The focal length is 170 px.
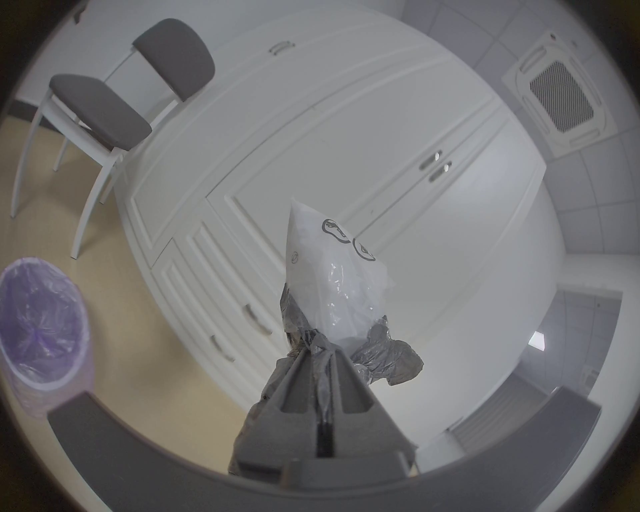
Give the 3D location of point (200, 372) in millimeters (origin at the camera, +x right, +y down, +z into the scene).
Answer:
(-435, 419, 479)

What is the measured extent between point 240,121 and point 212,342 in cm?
74.5

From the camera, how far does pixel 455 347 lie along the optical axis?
1.496ft

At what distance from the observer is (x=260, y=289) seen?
1.529 ft

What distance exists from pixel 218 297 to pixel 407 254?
0.57m

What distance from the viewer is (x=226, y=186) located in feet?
1.53

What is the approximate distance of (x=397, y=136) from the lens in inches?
17.22

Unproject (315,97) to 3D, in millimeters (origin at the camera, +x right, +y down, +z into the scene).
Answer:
(-16, -521, 441)

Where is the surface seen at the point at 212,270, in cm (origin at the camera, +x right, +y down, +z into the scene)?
(-32.8, 4.2, 47.3)

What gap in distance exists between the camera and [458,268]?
444mm

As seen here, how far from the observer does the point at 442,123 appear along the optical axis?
1.393ft

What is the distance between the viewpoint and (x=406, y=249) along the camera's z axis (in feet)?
1.48

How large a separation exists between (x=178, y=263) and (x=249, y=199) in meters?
0.33

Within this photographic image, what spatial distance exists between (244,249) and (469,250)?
68.3cm

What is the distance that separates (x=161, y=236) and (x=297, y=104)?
2.140 feet

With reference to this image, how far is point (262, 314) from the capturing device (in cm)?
46.6

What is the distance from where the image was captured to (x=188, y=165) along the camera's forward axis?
47.1 centimetres

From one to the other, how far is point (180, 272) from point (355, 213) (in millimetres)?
588
